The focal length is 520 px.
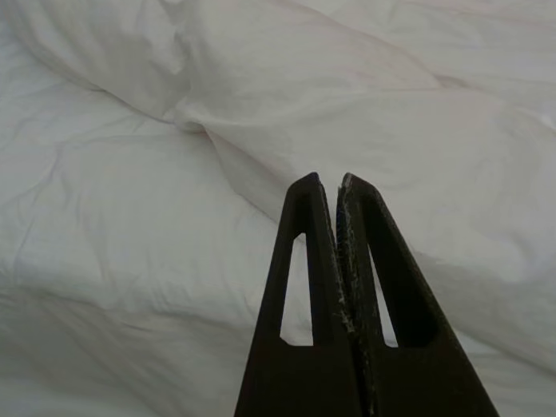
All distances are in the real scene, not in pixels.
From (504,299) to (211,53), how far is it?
313 mm

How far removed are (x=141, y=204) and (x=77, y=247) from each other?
6.6 centimetres

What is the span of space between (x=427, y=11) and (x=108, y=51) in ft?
1.149

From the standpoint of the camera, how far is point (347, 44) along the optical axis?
447 mm

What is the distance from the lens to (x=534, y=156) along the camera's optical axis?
0.408 meters

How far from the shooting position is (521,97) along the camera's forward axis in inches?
18.50

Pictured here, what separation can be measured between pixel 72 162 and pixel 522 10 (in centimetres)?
58.3

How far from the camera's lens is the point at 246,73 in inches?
17.24

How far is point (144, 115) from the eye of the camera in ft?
1.861

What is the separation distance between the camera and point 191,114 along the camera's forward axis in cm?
46.9

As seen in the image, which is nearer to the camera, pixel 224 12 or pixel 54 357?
pixel 224 12

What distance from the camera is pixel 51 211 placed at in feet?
1.569

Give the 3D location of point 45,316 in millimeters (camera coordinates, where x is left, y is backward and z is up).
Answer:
(215, -484, -100)

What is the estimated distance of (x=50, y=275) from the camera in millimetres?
454

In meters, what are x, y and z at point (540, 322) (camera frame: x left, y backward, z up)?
(-0.190, -0.365, -0.082)

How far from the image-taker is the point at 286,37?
0.445m

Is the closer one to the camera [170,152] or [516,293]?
[516,293]

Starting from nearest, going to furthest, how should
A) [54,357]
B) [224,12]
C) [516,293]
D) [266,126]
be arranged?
[516,293], [266,126], [224,12], [54,357]

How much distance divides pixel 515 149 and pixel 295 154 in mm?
182

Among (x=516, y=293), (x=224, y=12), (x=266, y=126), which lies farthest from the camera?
(x=224, y=12)

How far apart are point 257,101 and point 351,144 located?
0.290 feet

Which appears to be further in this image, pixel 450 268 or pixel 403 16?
pixel 403 16

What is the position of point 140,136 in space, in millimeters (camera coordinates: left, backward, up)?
(143, -543, 75)
